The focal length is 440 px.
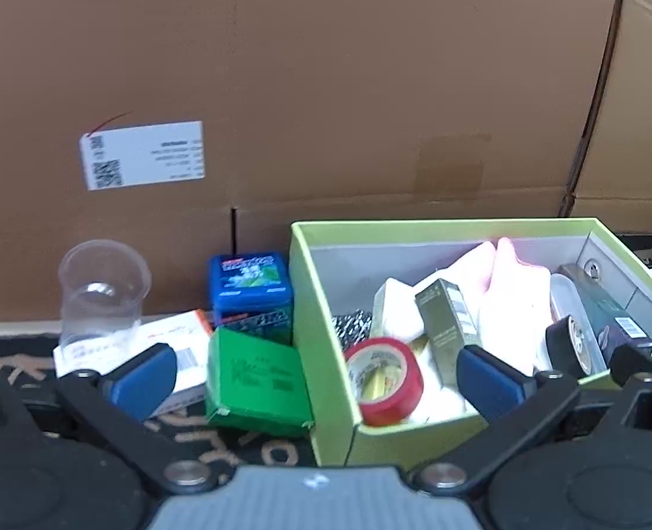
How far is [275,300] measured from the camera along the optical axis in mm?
292

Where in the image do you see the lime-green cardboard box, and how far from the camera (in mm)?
(438, 225), 313 mm

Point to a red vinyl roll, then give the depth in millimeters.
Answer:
(385,380), 234 millimeters

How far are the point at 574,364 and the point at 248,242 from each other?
0.796 feet

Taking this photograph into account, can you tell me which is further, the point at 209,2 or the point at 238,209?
the point at 238,209

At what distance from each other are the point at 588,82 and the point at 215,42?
1.084 ft

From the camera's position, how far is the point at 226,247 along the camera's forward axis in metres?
0.320

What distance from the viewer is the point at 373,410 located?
0.686 ft

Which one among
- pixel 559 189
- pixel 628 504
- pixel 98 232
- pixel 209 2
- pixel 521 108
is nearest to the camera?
pixel 628 504

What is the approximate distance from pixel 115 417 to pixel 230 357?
7.14 inches

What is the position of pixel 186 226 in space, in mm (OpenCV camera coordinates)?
(-99, -27, 299)

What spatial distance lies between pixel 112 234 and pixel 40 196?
60 mm

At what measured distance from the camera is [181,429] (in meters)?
0.249

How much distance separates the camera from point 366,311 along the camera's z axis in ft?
1.095

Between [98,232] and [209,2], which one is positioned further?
[98,232]

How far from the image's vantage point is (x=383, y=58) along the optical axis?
0.268 metres

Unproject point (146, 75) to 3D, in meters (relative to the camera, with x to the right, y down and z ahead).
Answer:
(-0.107, -0.113, 0.230)

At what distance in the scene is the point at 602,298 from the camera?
315 millimetres

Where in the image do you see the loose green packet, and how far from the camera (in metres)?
(255, 380), 0.251 metres

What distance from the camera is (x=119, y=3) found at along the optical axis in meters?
0.198
